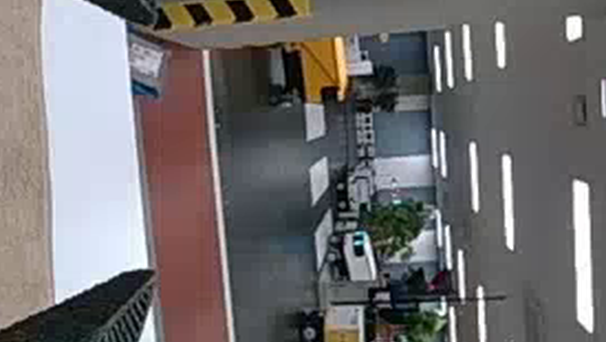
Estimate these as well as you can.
The distance from the surface at (245, 190) to the surface at (170, 16) is 1.91 m.
The additional distance from the camera to the surface at (415, 168), beyond the surface at (170, 16), is 8.64 m.
The surface at (272, 323) lies at roughly 4.40 m from the camera.
Measured from the camera, the surface at (424, 137) is 10.68 m away.
Between the surface at (245, 190) and the surface at (276, 285), the one more in the foreground is the surface at (245, 190).
Measured point to point, the surface at (494, 73) and the surface at (424, 137) are 4.16 m apart.
As the crow flies, the surface at (276, 285) to the surface at (272, 323) is 0.37 m.
The surface at (494, 73) is at a depth of 6.56 m.
